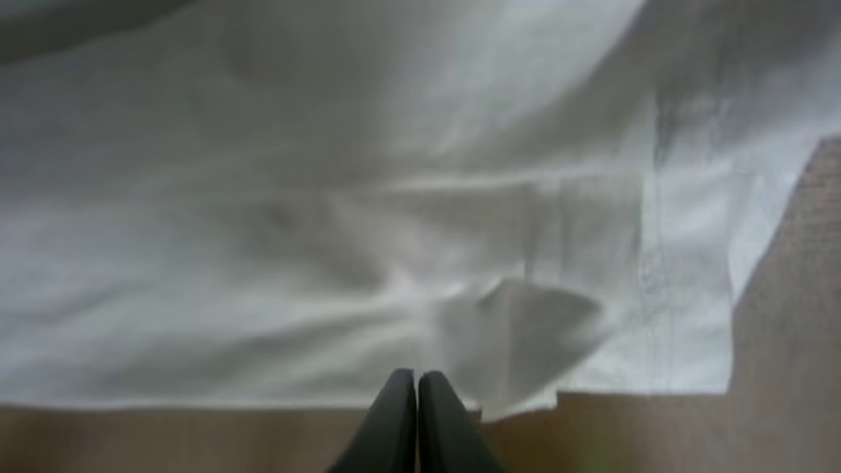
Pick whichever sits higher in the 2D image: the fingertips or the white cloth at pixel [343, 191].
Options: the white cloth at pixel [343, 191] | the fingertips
the white cloth at pixel [343, 191]
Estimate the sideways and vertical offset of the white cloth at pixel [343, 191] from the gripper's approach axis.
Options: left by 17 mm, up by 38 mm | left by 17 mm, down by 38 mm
left by 17 mm, up by 38 mm
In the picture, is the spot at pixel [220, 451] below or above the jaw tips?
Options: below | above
below
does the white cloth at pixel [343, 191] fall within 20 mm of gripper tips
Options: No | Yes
No
